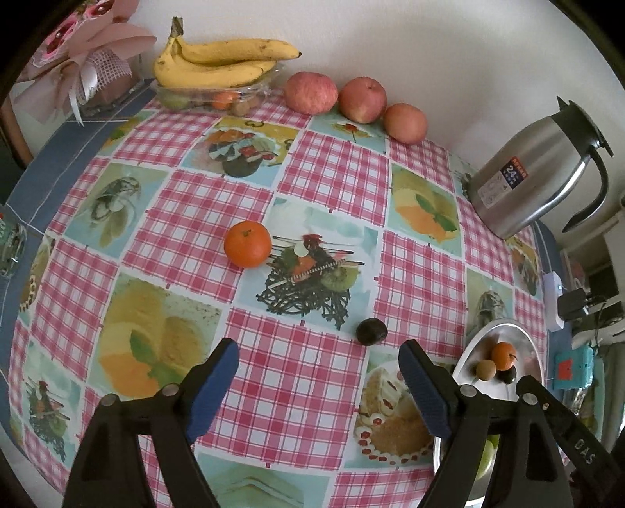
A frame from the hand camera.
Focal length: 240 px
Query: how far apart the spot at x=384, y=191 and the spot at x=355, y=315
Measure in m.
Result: 0.153 metres
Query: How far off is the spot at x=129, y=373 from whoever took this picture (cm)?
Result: 14.4 centimetres
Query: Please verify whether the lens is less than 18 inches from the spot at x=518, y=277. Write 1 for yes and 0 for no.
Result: 1
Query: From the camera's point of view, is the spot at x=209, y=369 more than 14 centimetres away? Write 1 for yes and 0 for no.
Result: 0
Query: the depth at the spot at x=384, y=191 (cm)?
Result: 26.6 centimetres
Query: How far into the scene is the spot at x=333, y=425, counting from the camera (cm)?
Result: 17.1 centimetres
